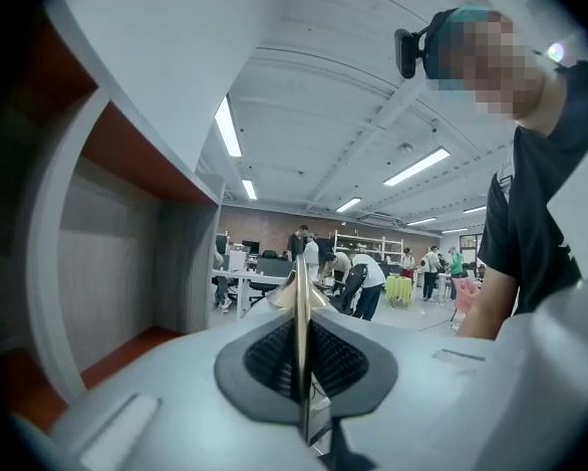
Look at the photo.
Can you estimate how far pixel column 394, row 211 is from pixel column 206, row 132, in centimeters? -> They're about 566.9 centimeters apart.
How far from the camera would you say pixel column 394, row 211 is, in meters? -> Maybe 4.594 meters.
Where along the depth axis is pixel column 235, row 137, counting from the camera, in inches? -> I'd estimate 63.0 inches.
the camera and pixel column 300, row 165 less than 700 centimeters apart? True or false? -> True
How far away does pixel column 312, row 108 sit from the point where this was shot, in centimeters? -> It's about 137.3 centimeters away.
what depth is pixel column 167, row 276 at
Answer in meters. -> The depth is 0.249 meters.
